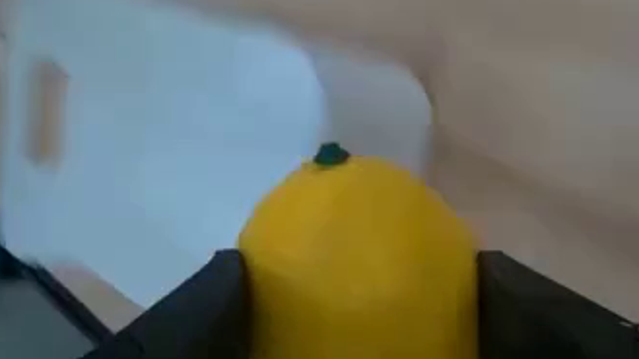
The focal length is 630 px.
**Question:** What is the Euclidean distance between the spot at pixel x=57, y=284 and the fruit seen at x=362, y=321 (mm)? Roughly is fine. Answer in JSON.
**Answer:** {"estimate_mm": 404}

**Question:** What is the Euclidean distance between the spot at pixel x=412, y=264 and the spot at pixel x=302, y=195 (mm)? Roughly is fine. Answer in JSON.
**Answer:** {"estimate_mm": 22}

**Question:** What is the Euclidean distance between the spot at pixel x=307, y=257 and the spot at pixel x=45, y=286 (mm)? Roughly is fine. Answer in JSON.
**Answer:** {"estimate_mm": 416}

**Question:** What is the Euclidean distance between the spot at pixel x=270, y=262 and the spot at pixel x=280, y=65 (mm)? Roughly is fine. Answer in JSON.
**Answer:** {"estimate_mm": 110}

